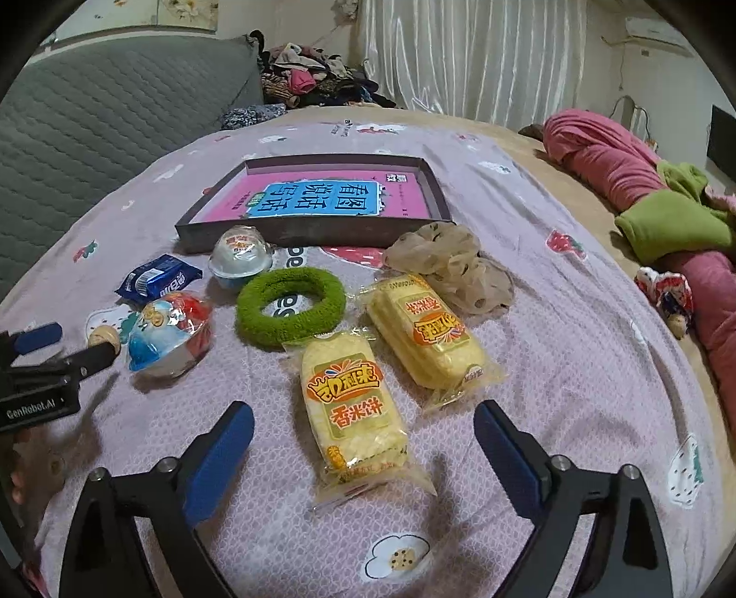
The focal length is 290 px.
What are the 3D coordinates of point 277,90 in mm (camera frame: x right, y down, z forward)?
(-540, -1292, 1338)

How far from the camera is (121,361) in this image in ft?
0.518

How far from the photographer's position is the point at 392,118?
1.007 meters

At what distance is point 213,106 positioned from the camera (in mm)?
910

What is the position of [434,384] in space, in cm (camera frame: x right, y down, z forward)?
(3.6, 4.5, 14.5)

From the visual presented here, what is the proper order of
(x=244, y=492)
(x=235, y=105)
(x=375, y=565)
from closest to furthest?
(x=375, y=565), (x=244, y=492), (x=235, y=105)

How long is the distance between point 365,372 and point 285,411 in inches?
2.01

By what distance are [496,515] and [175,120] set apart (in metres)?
1.243

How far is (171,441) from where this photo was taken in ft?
0.387

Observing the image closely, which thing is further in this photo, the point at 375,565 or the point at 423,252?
the point at 423,252

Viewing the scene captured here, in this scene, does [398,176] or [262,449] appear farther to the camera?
[398,176]

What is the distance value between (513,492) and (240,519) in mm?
117

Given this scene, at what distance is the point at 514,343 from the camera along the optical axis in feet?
0.596

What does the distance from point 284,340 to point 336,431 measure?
0.077 m

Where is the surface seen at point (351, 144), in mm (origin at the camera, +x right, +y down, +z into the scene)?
(-34, -328, 544)

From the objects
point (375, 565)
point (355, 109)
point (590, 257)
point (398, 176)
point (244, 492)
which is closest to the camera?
point (375, 565)

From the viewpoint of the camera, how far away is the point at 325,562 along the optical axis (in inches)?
3.28

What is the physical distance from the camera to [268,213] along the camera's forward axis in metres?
0.329

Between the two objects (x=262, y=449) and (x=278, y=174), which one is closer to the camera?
(x=262, y=449)

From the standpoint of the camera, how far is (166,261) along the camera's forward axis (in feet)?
0.757

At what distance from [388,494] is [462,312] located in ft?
0.440

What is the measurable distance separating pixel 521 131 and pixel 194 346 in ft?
6.379

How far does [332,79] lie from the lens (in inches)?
58.13
